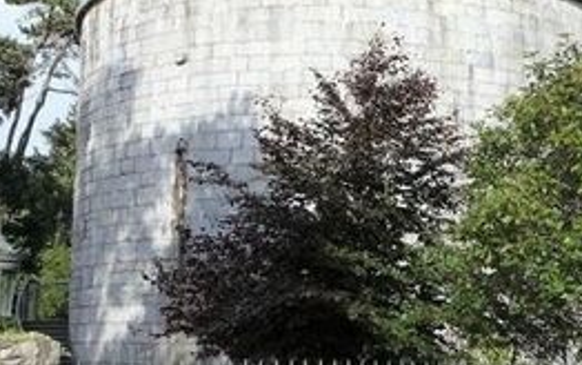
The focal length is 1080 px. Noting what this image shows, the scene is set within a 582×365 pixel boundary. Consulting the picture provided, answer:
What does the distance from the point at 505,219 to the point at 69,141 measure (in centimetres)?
2896

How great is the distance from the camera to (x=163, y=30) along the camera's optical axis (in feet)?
54.0

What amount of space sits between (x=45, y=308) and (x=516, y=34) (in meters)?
17.7

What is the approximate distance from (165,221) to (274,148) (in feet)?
15.6

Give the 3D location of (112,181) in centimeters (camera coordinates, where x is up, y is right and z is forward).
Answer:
(2, -279, 1692)

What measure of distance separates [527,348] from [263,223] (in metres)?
3.17

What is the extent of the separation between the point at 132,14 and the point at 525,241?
9549mm

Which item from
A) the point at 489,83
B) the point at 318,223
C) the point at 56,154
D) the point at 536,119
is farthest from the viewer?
the point at 56,154

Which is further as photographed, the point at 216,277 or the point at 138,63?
the point at 138,63

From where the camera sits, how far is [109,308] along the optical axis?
1668cm

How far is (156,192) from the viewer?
640 inches

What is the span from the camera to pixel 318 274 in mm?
11605

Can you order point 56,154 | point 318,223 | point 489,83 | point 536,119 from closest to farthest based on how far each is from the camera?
point 536,119 → point 318,223 → point 489,83 → point 56,154

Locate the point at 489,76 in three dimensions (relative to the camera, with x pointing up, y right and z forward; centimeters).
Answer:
(158, 297, 1606)

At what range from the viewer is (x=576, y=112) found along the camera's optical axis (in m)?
9.23

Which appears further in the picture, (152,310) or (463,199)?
(152,310)

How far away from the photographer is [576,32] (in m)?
17.6

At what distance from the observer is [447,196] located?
11.7 metres

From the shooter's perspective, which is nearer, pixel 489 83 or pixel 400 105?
pixel 400 105

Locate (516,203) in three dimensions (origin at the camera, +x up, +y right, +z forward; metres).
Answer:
(-0.17, 1.90, 9.10)

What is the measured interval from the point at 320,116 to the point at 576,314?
15.8 ft

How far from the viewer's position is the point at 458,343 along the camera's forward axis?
11.5 metres

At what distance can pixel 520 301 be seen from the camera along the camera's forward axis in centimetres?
955
